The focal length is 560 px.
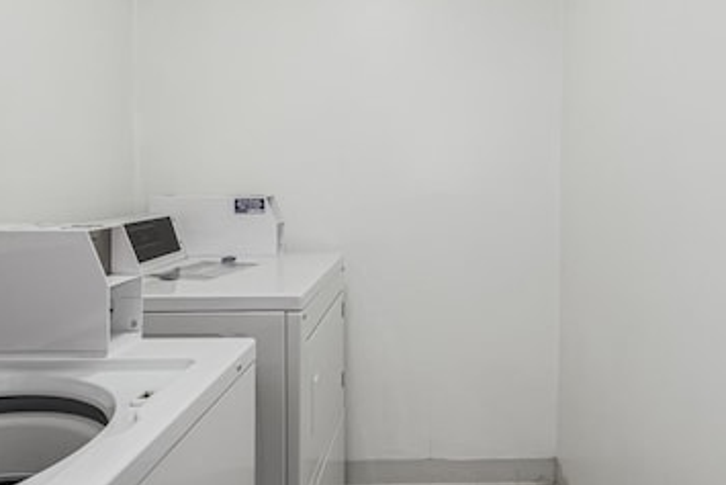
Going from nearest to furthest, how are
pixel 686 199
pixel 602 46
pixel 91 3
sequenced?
pixel 686 199 → pixel 602 46 → pixel 91 3

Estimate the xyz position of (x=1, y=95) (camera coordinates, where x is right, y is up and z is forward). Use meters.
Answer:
(-1.06, 0.45, 1.81)

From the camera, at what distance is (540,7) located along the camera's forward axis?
2305mm

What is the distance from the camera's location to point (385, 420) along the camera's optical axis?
262 centimetres

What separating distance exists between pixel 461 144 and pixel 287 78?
0.82 m

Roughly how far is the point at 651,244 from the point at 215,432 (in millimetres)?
1112

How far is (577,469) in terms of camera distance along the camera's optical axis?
2.20 m

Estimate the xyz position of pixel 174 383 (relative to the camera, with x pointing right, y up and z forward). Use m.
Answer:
(-0.34, -0.25, 1.15)

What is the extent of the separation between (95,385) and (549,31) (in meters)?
2.10

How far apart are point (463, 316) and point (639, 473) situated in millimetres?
1082

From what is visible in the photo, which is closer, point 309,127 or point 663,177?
point 663,177

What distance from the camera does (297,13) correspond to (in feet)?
8.00

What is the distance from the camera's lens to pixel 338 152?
98.4 inches

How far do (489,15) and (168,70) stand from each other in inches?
56.5

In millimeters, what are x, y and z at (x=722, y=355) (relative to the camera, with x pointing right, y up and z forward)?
(712, -222, 1048)

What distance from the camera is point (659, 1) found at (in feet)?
4.19

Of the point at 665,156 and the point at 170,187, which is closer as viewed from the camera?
the point at 665,156

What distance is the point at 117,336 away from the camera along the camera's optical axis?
1444 mm

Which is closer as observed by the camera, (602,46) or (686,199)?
(686,199)

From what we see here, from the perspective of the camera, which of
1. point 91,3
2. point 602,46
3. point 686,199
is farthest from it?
point 91,3

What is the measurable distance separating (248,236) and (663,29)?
172 cm

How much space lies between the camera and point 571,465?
2294mm

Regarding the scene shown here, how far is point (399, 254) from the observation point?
2.53 meters
